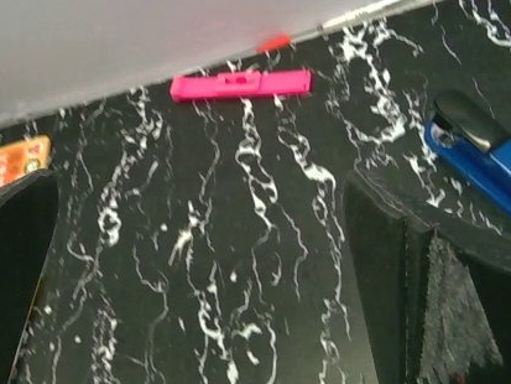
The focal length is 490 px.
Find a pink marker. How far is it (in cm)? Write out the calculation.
Pixel: (240, 84)
Edge pixels: (169, 88), (310, 81)
Span in the image = √((310 − 169)² + (88 − 81)²) = 141 px
Actual span ≈ 16.1 cm
Depth = focal length × actual span ÷ span in the image = 490 × 16.1 ÷ 141 = 56.0 cm
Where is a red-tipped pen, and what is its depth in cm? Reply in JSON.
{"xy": [374, 8], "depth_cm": 55.0}
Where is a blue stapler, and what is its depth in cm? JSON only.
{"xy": [510, 175], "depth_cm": 35.5}
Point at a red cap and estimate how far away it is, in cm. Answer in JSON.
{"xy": [274, 43], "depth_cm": 57.2}
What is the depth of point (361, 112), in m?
0.48
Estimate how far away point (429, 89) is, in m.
0.47
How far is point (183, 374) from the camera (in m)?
0.39
